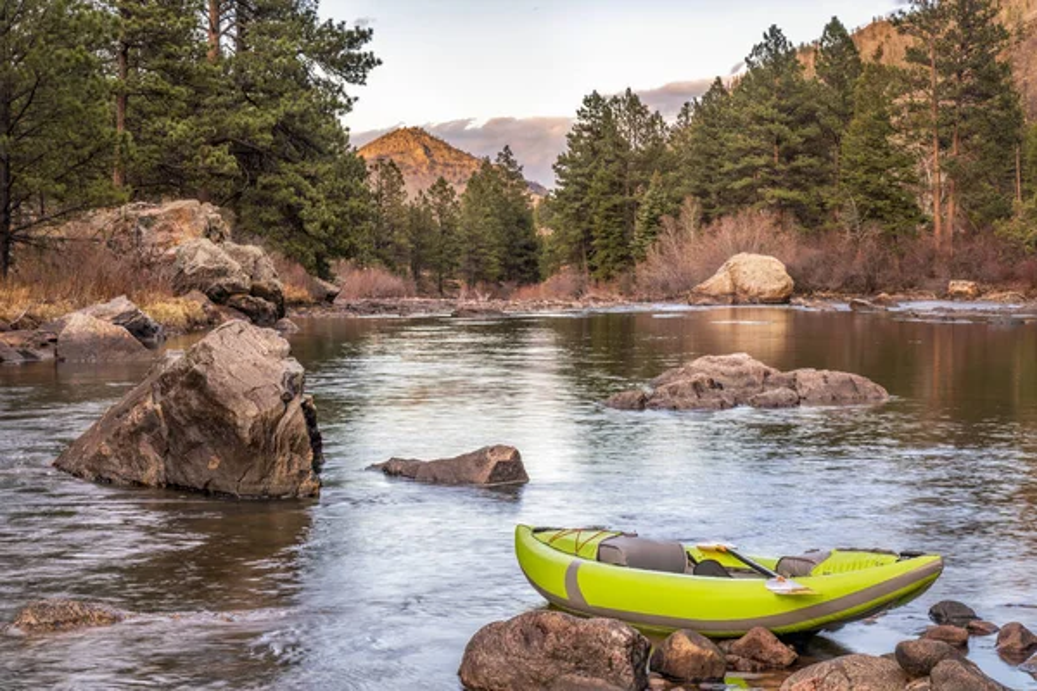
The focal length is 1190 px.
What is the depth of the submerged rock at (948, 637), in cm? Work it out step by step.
Opposite edges: (925, 628), (968, 640)
Real size: about 34.3 cm
Size in the image = sqrt((968 - 925)^2 + (640 - 628)^2) = 45 px
Distance from the camera = focal length * real size / size in the image = 1190 * 34.3 / 45 = 907.0 cm
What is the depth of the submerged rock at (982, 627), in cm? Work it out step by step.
Opposite edges: (967, 623), (997, 632)
Real size: about 24.3 cm
Size in the image = sqrt((997 - 967)^2 + (632 - 623)^2) = 31 px
Distance from the camera = focal length * real size / size in the image = 1190 * 24.3 / 31 = 932.8 cm
